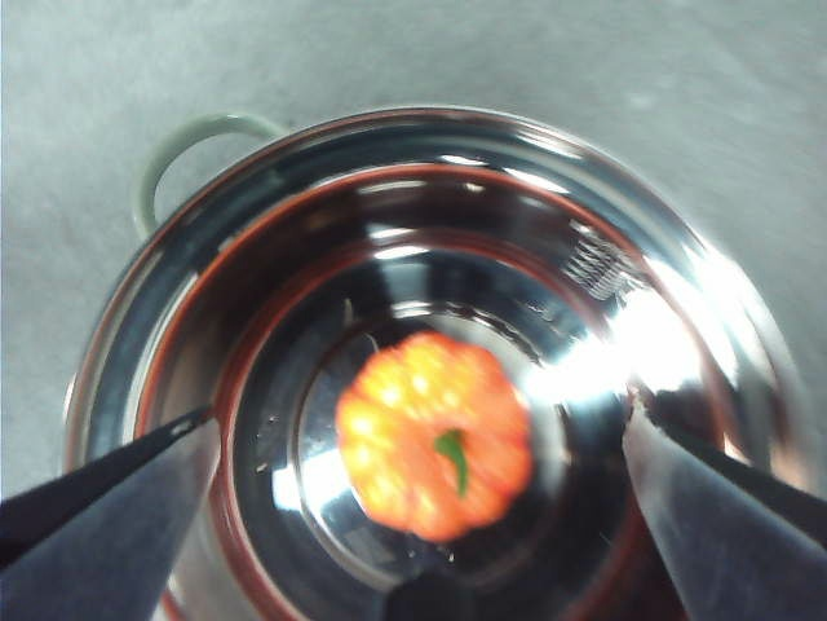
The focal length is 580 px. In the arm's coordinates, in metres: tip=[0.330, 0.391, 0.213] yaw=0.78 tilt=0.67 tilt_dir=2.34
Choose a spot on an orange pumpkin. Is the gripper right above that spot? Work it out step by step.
Orange pumpkin: at (433, 454)
Where the gripper would land: (418, 445)
Offset right in the image ≈ 0.006 m
Offset up in the image ≈ -0.003 m
Image right, in the arm's axes = (cos(yaw), sin(yaw)) = (cos(0.78), sin(0.78)) = (0.711, 0.703)
Image up, in the arm's axes = (-sin(yaw), cos(yaw)) = (-0.703, 0.711)
Move = offset right × image right + offset up × image up = 0.006 × (0.711, 0.703) + (-0.003) × (-0.703, 0.711) = (0.006, 0.002) m
New position = tip + move = (0.330, 0.391) + (0.006, 0.002) = (0.336, 0.393) m
Length of the move = √(0.006² + 0.002²) = 0.006 m
Lined up (within 0.02 m)? 0.006 < 0.02, so yes
